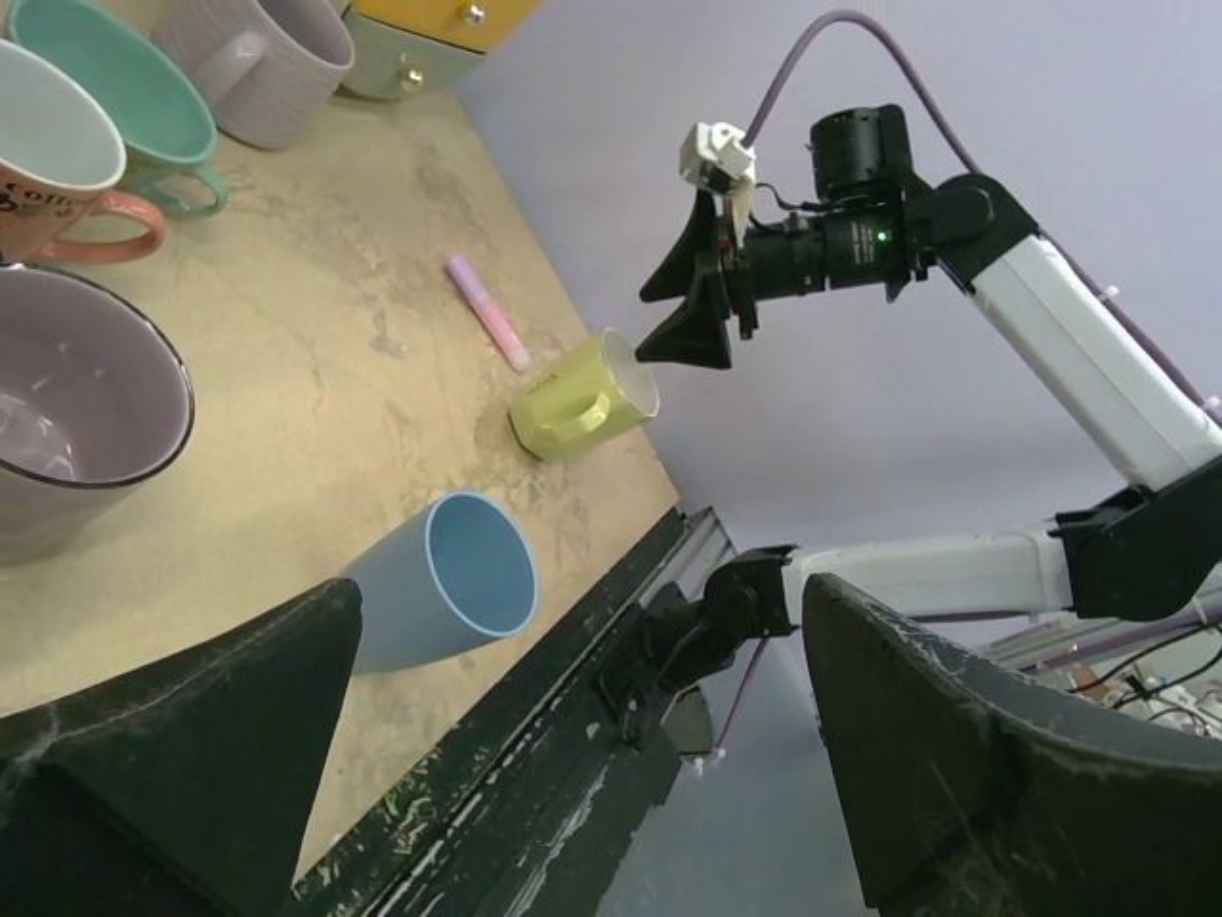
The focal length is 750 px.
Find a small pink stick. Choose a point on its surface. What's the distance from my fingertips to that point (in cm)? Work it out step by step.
Where the fingertips would meet: at (579, 590), depth ≈ 14.8 cm
Small pink stick: at (461, 268), depth ≈ 66.4 cm
Ahead = object depth - fingertip depth = 66.4 - 14.8 = 51.6 cm
Right of the fingertips ≈ -13.5 cm
Down from the fingertips ≈ -20.1 cm
Distance = √(ahead² + right² + down²) = √(51.6² + (-13.5)² + (-20.1)²) = 57.0 cm
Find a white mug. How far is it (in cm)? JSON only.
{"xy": [264, 62], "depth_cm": 47.3}
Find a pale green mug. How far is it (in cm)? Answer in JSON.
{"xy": [155, 106], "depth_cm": 41.0}
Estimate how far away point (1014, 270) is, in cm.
48.2
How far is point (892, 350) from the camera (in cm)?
80.1
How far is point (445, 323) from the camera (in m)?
0.633
